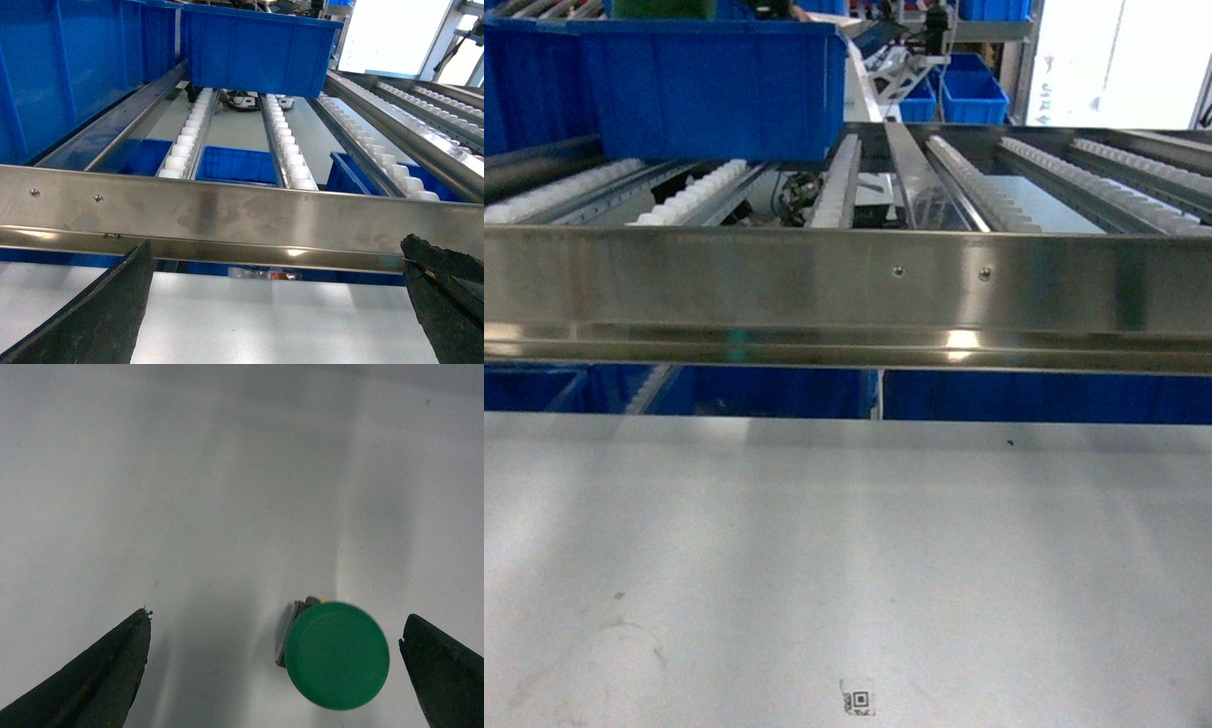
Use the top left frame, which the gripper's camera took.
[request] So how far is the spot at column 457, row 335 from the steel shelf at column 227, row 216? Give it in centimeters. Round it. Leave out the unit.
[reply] 22
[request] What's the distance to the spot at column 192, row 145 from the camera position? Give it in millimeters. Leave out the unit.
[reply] 431
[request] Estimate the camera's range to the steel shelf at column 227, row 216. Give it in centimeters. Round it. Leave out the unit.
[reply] 28
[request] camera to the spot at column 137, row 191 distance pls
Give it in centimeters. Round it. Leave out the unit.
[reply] 27
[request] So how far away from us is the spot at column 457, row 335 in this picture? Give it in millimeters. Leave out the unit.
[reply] 78
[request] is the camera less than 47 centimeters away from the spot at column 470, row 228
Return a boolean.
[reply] True
